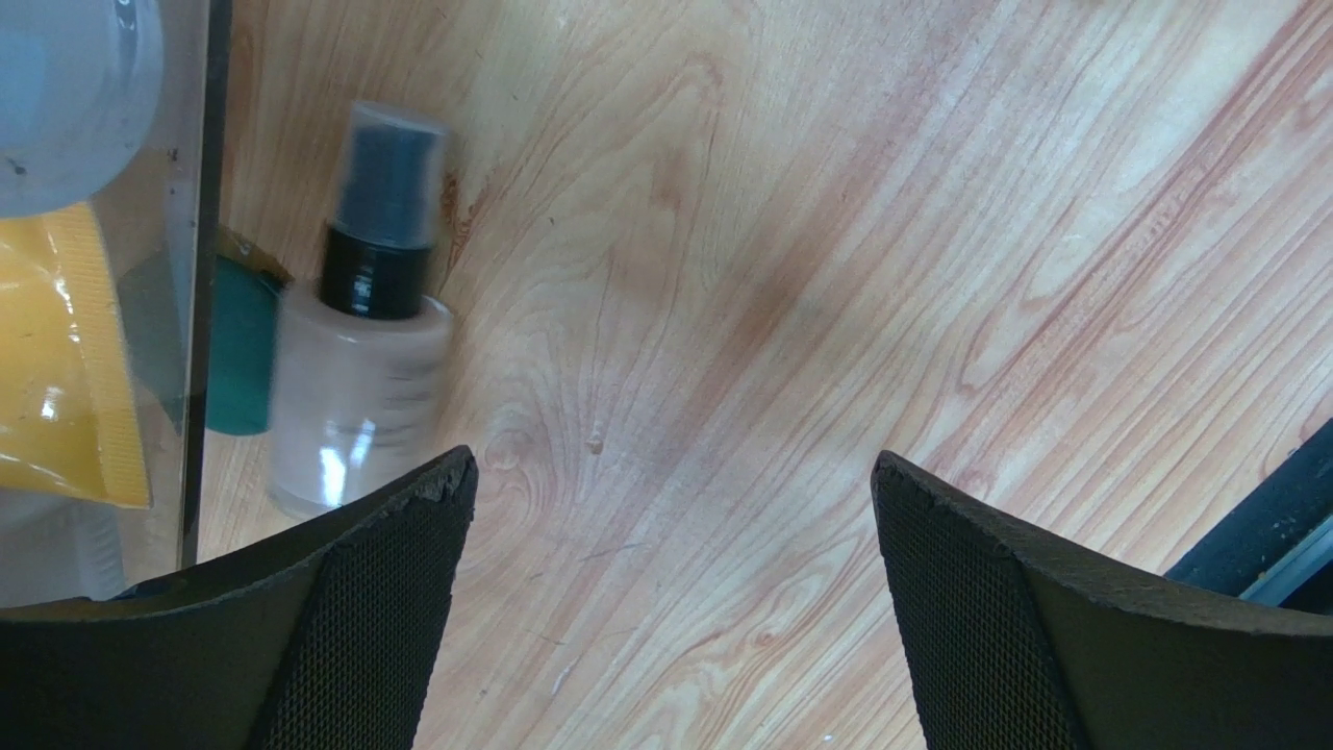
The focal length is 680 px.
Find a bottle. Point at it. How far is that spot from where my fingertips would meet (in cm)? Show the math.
Where the fingertips would meet: pixel (672, 469), depth ≈ 14.9 cm
Bottle: pixel (362, 329), depth ≈ 16.1 cm
Ahead = object depth − fingertip depth = 16.1 − 14.9 = 1.2 cm
Right of the fingertips ≈ -7.4 cm
Down from the fingertips ≈ -3.2 cm
Distance = √(ahead² + right² + down²) = √(1.2² + (-7.4)² + (-3.2)²) = 8.2 cm
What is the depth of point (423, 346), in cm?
16.8
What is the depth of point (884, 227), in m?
0.154
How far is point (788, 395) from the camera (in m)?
0.171
